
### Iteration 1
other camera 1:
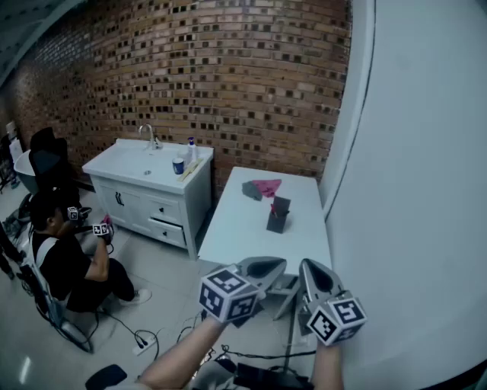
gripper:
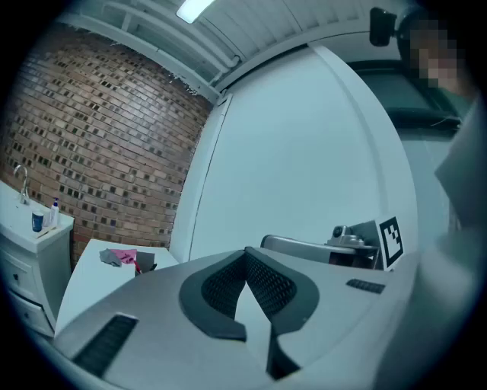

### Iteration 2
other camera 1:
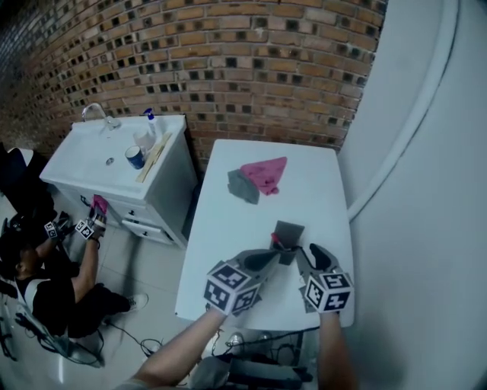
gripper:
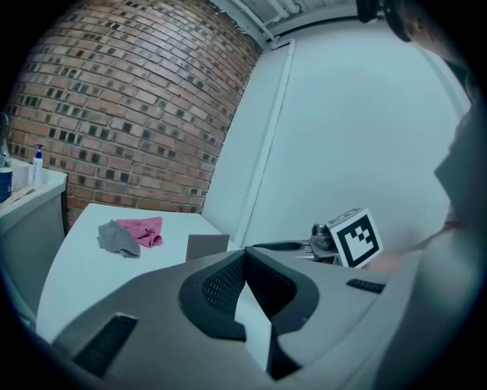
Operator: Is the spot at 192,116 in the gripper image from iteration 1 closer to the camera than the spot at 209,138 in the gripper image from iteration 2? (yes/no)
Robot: No.
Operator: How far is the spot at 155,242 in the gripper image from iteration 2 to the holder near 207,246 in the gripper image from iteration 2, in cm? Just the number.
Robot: 24.3
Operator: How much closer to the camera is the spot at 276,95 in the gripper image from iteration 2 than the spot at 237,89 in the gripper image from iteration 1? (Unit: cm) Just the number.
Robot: 57.1
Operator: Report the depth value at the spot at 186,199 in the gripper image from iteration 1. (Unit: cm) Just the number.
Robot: 90.3
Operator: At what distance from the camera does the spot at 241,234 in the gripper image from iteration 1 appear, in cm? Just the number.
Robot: 48.6
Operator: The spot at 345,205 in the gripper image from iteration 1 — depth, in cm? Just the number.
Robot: 28.5
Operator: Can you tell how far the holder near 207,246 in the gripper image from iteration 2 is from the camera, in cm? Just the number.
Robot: 18.8
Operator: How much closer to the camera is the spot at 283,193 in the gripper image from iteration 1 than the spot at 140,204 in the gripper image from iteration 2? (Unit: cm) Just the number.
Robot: 7.8
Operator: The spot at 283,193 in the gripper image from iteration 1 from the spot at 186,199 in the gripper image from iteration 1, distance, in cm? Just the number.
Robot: 79.6
